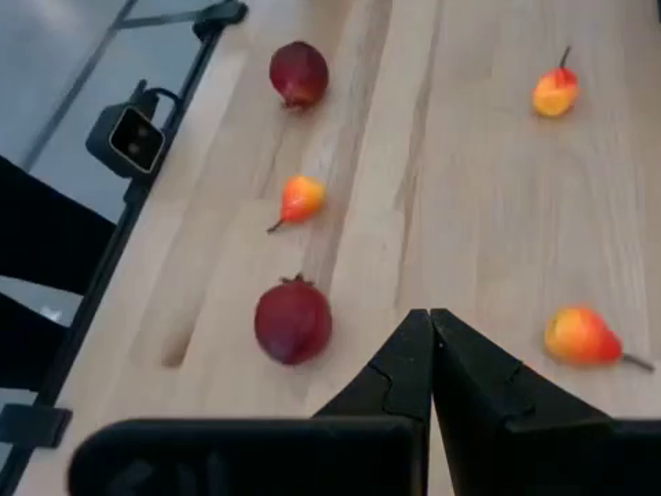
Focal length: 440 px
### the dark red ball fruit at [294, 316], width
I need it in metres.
roughly 0.044 metres

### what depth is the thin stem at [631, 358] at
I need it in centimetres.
roughly 22.8 centimetres

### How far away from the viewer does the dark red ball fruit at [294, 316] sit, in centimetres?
roughly 24.5 centimetres

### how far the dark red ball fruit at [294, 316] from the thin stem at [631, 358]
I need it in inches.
roughly 7.1 inches

